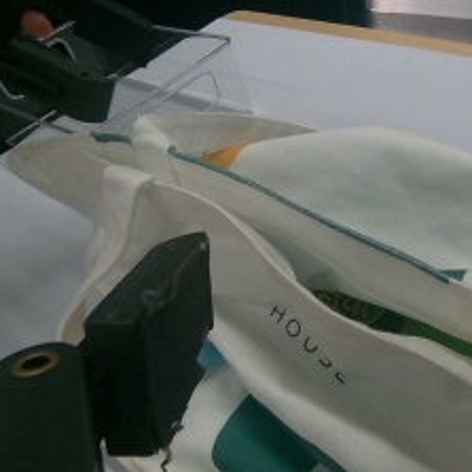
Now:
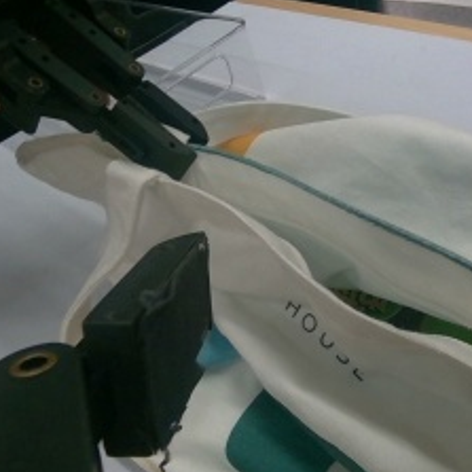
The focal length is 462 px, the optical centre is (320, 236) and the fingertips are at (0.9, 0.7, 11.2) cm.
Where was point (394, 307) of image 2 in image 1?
[374, 312]
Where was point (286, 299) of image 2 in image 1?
[272, 304]
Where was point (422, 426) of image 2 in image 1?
[397, 425]
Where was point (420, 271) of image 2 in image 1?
[394, 276]
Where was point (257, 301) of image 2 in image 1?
[243, 306]
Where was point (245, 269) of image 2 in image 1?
[233, 273]
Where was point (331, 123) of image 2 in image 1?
[312, 136]
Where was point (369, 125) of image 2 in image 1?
[349, 137]
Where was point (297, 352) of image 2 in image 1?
[281, 356]
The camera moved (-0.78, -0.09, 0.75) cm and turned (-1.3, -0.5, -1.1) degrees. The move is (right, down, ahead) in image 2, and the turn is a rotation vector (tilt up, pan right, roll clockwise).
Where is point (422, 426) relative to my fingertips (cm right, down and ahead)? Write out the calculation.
Same point in image 1: (397, 425)
Lens distortion: small
Without the rotation = (397, 425) rotated by (1.3, 0.5, 1.1) degrees = (397, 415)
Disparity in x = 397 - 422 = -25 px
Pixels from centre = 397 - 320 = 77 px
Depth = (focal length * move right - pixels from centre * move ahead) / disparity = (462 * (-0.78) - 77 * 0.75) / (-25) = (-360.36 - 57.75) / (-25) = -418.11 / (-25) = 16.7 cm
Right of the camera = (x - centre x) * depth / focal length = (422 - 320) * 16.7 / 462 = 3.7 cm
Down from the camera = (y - centre y) * depth / focal length = (426 - 236) * 16.7 / 462 = 6.9 cm
Offset = (right, down, depth) - fingertips = (3.7, 6.9, 16.7) - (0.9, 0.7, 11.2) = (2.8, 6.2, 5.5) cm
If I closed now, would that point be between the fingertips? no
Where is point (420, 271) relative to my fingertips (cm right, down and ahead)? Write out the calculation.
Same point in image 1: (394, 276)
Lens distortion: small
Without the rotation = (394, 276) rotated by (1.3, 0.5, 1.1) degrees = (397, 267)
Disparity in x = 397 - 420 = -23 px
Pixels from centre = 397 - 320 = 77 px
Depth = (focal length * move right - pixels from centre * move ahead) / disparity = (462 * (-0.78) - 77 * 0.75) / (-23) = (-360.36 - 57.75) / (-23) = -418.11 / (-23) = 18.2 cm
Right of the camera = (x - centre x) * depth / focal length = (420 - 320) * 18.2 / 462 = 3.9 cm
Down from the camera = (y - centre y) * depth / focal length = (271 - 236) * 18.2 / 462 = 1.4 cm
Offset = (right, down, depth) - fingertips = (3.9, 1.4, 18.2) - (0.9, 0.7, 11.2) = (3.0, 0.7, 7.0) cm
If I closed now, would that point be between the fingertips? no
